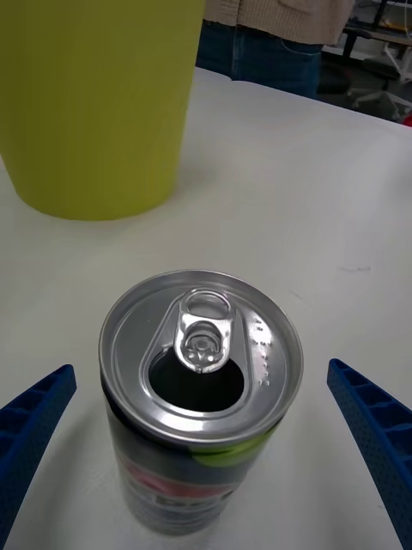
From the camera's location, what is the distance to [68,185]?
0.262 m

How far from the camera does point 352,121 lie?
57.3cm

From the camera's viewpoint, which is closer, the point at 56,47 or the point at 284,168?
the point at 56,47

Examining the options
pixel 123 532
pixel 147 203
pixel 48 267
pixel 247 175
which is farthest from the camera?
pixel 247 175

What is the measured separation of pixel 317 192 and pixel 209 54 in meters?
0.530

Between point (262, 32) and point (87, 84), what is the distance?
0.605 meters

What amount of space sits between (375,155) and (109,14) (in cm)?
41.7

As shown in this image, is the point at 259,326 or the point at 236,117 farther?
the point at 236,117

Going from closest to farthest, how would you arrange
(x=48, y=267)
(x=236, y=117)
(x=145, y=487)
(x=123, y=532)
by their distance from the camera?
(x=145, y=487)
(x=123, y=532)
(x=48, y=267)
(x=236, y=117)

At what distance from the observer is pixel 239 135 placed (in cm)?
47.1

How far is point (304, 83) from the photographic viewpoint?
72.9 cm

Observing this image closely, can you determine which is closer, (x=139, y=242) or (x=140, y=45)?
(x=140, y=45)

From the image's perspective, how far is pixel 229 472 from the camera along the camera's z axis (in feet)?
0.279

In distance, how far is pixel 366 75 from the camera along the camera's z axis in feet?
11.063

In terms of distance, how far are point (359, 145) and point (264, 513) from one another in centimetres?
50.0

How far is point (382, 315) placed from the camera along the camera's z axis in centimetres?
24.9

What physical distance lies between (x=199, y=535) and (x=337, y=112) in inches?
26.06

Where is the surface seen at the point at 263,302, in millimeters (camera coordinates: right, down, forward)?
(18, 8, 101)

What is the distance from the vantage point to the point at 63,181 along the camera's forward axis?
0.260 meters

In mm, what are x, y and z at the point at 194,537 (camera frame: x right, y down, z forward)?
(-4, 110, 141)

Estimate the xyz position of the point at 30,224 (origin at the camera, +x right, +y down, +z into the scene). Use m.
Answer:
(-0.144, -0.043, 0.277)

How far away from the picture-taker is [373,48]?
3248mm

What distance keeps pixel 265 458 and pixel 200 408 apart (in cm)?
11.0
